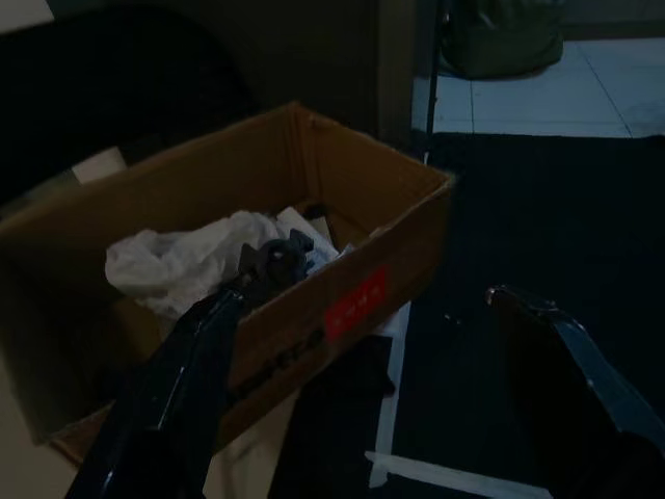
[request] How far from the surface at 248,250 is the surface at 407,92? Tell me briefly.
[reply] Taking depth into account, the surface at 407,92 and the surface at 248,250 are 15.9 in apart.
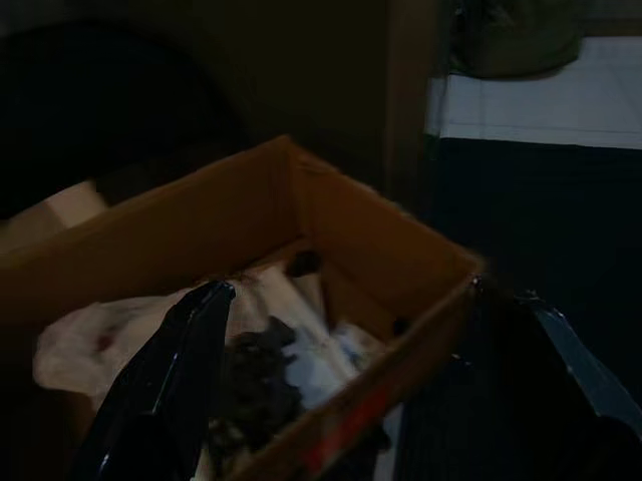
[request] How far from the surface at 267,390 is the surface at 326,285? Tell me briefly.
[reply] Taking depth into account, the surface at 326,285 and the surface at 267,390 are 9.2 in apart.
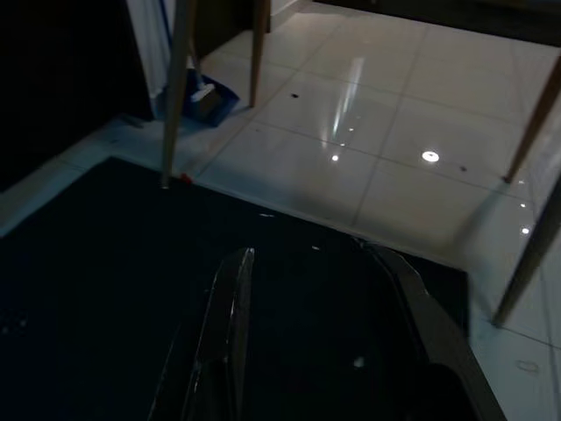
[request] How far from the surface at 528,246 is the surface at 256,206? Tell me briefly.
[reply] Taking depth into account, the surface at 256,206 and the surface at 528,246 are 29.5 in apart.
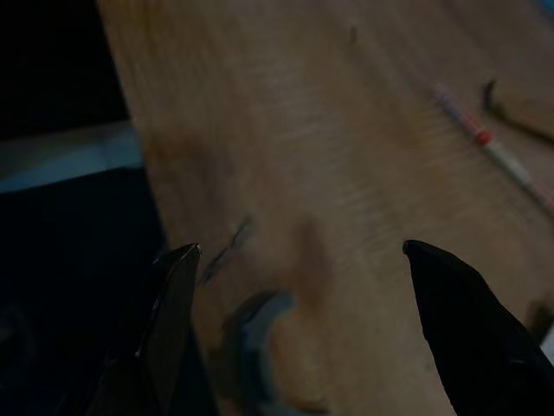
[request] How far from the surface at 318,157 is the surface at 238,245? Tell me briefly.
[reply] Taking depth into account, the surface at 238,245 and the surface at 318,157 are 3.1 in apart.
